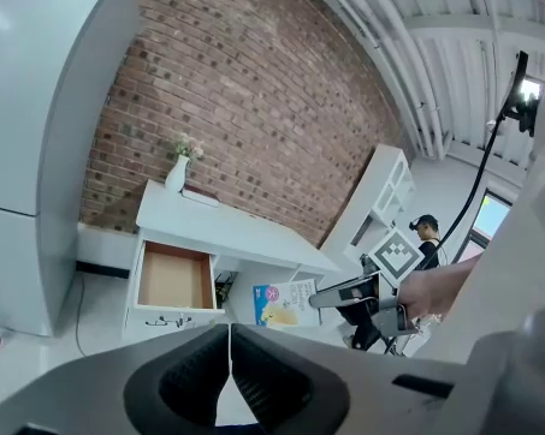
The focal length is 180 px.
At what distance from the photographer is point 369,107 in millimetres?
1779

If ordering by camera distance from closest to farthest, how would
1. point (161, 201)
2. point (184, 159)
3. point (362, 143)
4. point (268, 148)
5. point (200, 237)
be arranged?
point (200, 237) < point (161, 201) < point (184, 159) < point (268, 148) < point (362, 143)

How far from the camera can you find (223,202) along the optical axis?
4.340ft

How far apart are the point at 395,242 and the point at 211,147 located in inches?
44.74

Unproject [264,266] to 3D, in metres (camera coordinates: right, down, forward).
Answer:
(-0.055, 0.359, 1.314)

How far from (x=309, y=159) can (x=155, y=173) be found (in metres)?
1.24

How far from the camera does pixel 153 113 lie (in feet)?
2.73

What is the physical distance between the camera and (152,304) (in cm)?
53.7

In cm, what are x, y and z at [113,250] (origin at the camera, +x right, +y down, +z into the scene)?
(-107.3, 21.1, 93.0)

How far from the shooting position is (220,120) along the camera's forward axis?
1075 mm

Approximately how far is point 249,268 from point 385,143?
2269mm

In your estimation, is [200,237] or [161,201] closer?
[200,237]

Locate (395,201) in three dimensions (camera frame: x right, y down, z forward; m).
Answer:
(1.638, -0.236, 2.313)

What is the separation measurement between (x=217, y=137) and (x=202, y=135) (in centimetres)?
9.7

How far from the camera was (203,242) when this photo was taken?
2.111ft

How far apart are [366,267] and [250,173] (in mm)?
1163

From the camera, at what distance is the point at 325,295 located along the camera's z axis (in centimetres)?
30.1

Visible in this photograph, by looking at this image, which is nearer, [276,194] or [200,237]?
[200,237]

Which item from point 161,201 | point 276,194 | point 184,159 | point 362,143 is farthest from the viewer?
point 362,143

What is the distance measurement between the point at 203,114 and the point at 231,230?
0.74 metres

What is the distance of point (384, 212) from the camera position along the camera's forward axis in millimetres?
2101

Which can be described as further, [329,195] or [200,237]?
[329,195]

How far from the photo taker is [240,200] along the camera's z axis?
139.6cm
